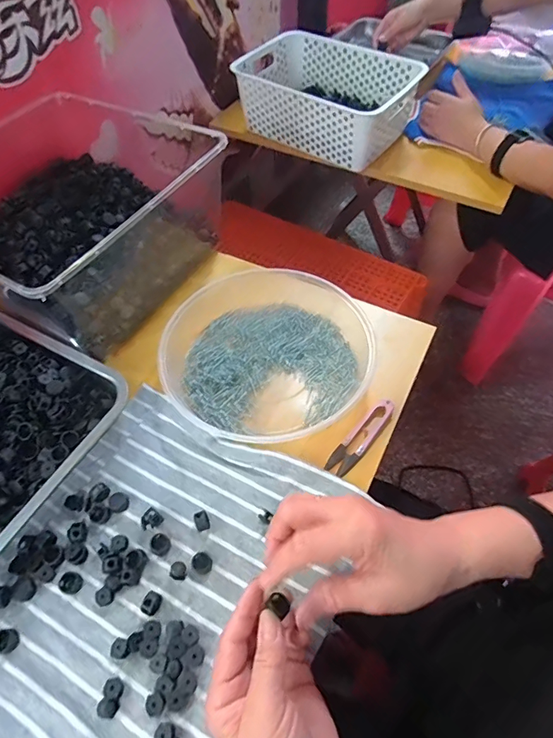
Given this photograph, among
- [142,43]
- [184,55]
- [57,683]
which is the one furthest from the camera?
[184,55]

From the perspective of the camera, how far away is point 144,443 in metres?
0.442

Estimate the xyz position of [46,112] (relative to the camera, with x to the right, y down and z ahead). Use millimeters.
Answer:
(-320, -356, 602)

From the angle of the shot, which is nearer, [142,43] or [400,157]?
[142,43]

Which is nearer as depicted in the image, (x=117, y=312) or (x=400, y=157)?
(x=117, y=312)

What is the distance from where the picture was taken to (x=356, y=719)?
1.485 feet

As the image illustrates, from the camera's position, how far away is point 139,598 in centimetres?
36.4

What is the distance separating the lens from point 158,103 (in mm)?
759

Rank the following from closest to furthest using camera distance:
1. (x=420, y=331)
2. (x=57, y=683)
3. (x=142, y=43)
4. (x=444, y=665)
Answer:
1. (x=57, y=683)
2. (x=444, y=665)
3. (x=420, y=331)
4. (x=142, y=43)

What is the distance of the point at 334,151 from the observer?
762mm

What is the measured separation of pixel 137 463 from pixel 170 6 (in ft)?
2.411

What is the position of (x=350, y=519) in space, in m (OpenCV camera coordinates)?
(0.049, 0.099, 0.287)

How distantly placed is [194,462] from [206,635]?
0.148m

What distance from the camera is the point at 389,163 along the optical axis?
0.856 metres

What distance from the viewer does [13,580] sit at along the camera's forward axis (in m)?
0.370

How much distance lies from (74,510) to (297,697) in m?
0.247

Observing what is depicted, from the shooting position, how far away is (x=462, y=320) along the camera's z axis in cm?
120.2

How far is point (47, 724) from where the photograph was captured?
318 millimetres

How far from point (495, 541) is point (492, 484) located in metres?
0.716

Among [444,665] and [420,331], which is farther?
[420,331]

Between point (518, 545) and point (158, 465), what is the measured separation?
31.4cm

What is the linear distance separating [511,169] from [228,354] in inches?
23.06

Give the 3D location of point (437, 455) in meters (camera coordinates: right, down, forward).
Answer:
(0.369, 0.199, 0.991)
